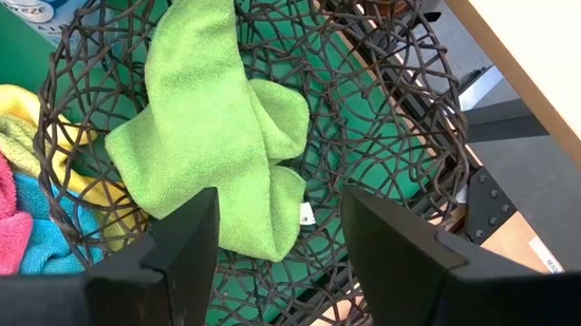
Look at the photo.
Q: The yellow towel at (0, 100) would vanish from the frame earliest under a pan in which direction, right or left?
A: right
Q: Pulling the yellow towel at (0, 100) to centre it in the picture: is the trailing edge its left or right side?
A: left
